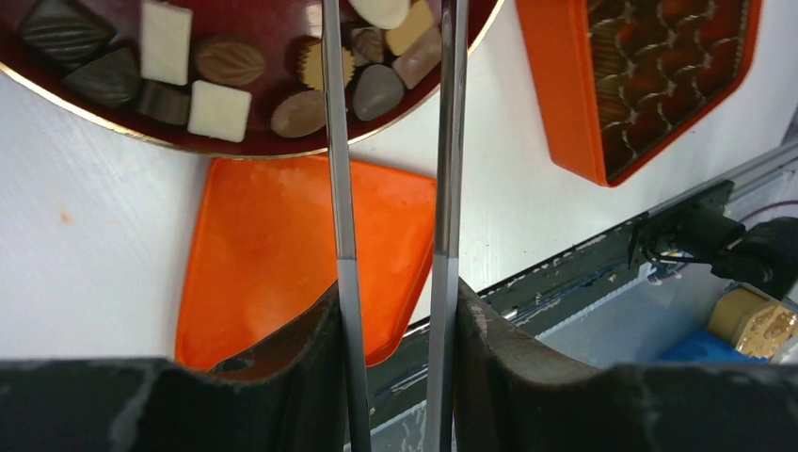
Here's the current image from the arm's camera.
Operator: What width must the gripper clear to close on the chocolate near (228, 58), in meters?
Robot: about 0.033 meters
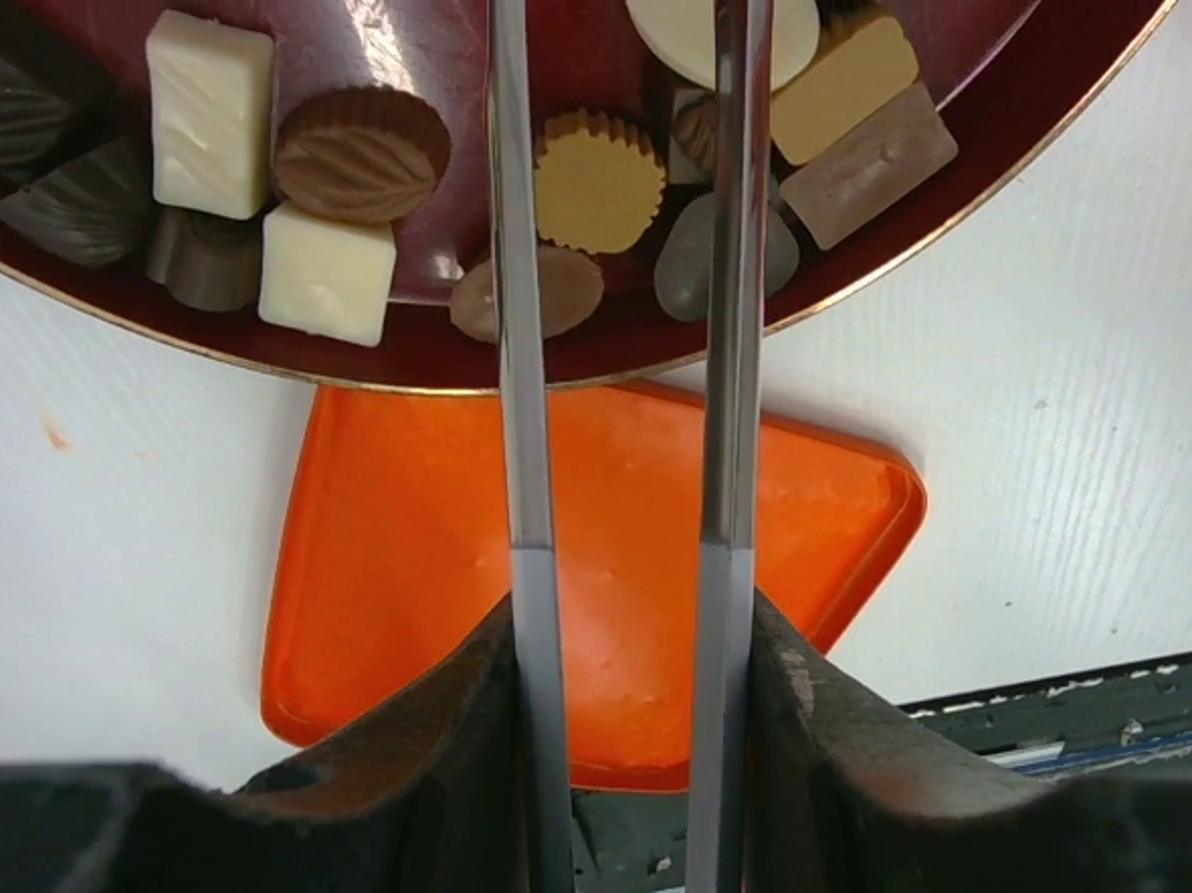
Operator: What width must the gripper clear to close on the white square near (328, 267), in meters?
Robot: about 0.026 meters
